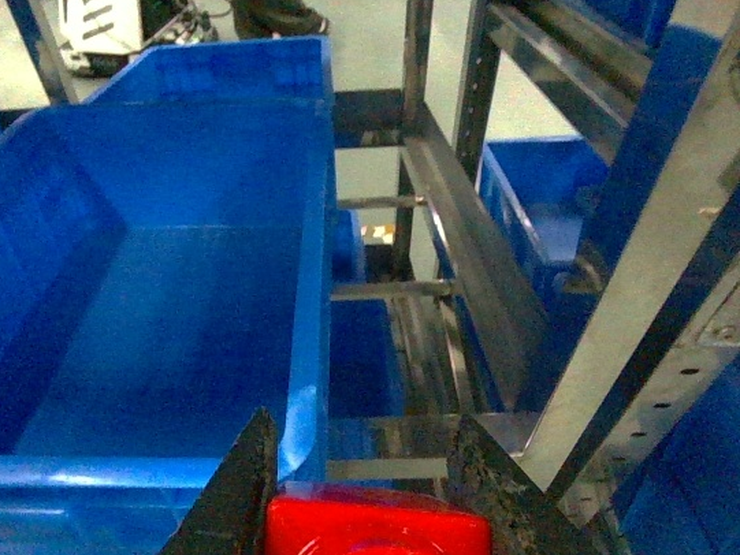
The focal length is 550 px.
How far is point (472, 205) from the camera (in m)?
0.671
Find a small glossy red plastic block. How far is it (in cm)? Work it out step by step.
Location: (324, 529)
Edge pixels: (266, 528), (489, 528)
Size in pixels = 489 - 266 = 223 px
Actual size ≈ 2.9 cm
Depth = focal length * actual size / size in pixels = 550 * 2.9 / 223 = 7.2 cm
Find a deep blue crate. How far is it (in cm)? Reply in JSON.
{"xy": [85, 315], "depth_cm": 56.4}
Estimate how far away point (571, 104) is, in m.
0.557
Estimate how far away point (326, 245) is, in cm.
39.9
